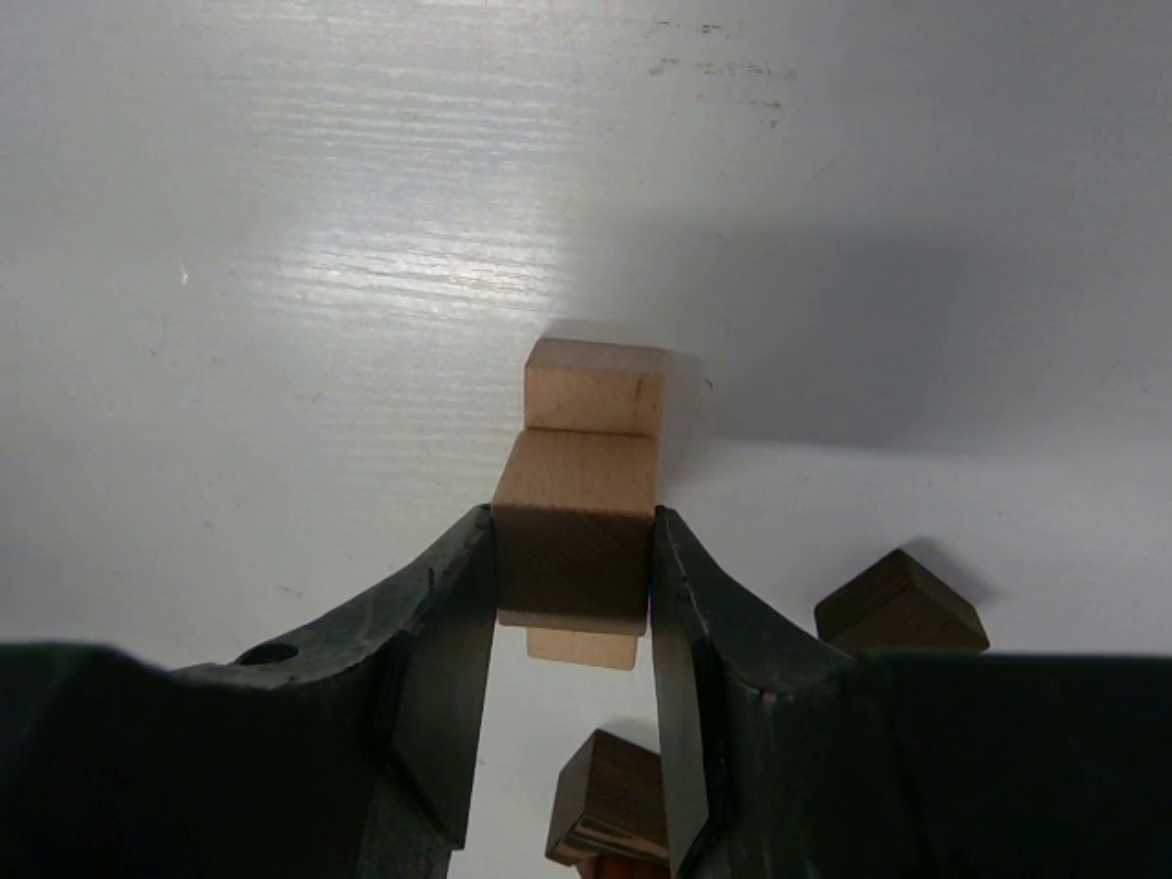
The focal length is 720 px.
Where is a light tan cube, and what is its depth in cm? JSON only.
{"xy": [574, 522], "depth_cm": 13.6}
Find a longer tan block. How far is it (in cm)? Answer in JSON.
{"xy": [592, 389], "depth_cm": 15.2}
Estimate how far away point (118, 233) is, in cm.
16.3
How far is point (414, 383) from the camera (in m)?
0.17
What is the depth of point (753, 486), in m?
0.18
